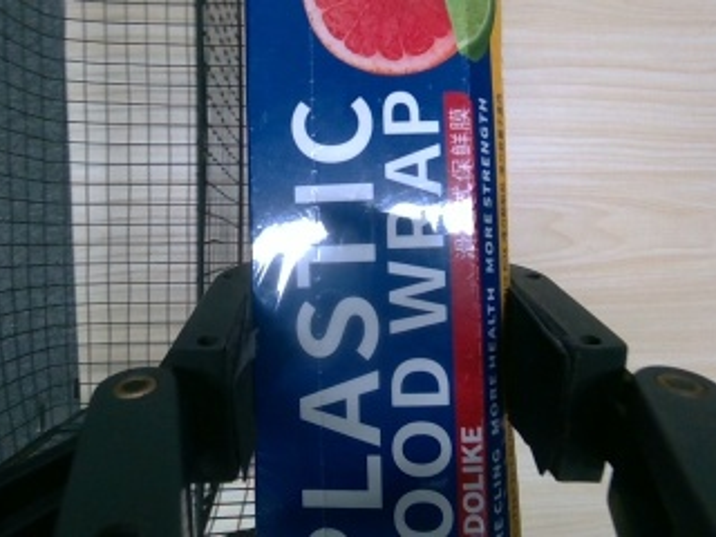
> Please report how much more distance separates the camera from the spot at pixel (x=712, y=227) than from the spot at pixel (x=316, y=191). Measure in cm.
30.8
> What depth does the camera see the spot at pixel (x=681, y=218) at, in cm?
39.0
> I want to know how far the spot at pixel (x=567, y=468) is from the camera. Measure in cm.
7.8
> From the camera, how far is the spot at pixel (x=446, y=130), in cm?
8.6
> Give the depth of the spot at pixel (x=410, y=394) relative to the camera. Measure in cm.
8.4
